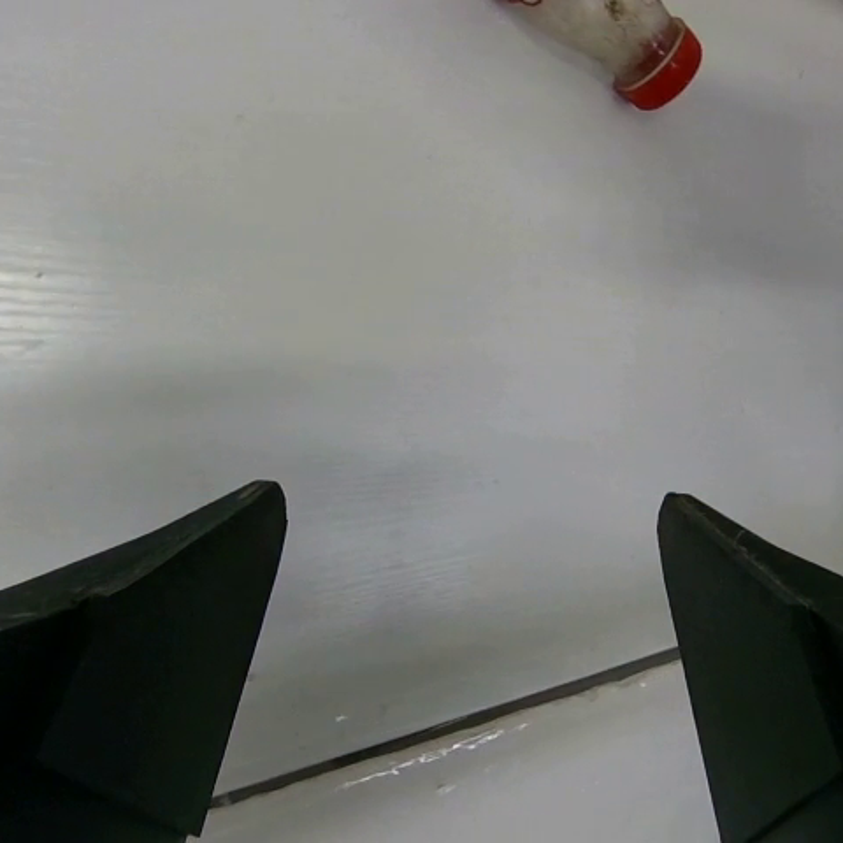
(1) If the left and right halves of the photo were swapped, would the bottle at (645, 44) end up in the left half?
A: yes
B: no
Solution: A
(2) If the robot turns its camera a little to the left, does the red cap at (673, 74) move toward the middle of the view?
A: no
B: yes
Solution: A
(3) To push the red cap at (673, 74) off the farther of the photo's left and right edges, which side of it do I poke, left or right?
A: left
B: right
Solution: B
